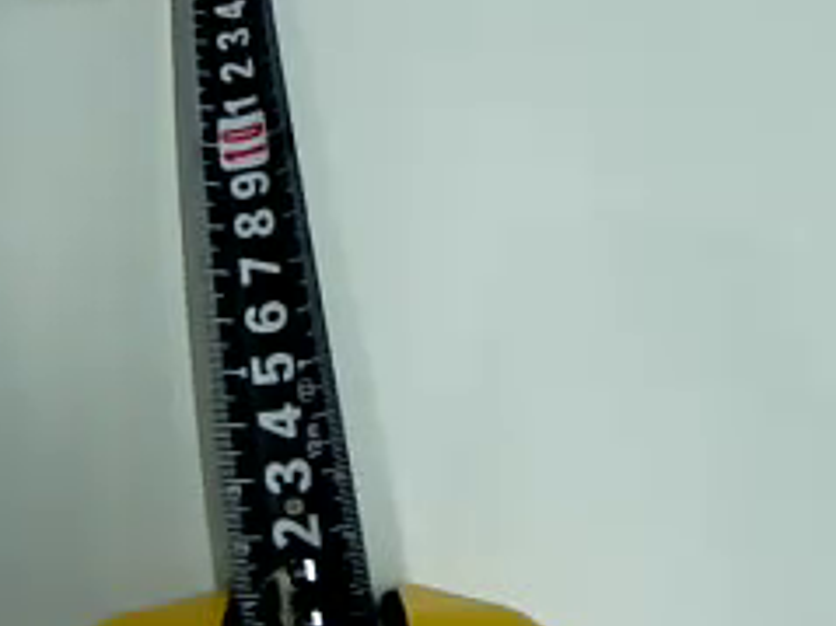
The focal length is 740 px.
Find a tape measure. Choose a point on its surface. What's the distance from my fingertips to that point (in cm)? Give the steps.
Where the fingertips would meet: pixel (342, 582), depth ≈ 12.5 cm
Tape measure: pixel (281, 480), depth ≈ 12.3 cm
Ahead = object depth − fingertip depth = 12.3 − 12.5 = -0.2 cm
Right of the fingertips ≈ -1.1 cm
Down from the fingertips ≈ -2.1 cm
Total distance = √(ahead² + right² + down²) = √((-0.2)² + (-1.1)² + (-2.1)²) = 2.4 cm
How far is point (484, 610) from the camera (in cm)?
9.5
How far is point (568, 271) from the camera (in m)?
0.157
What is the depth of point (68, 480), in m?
0.141
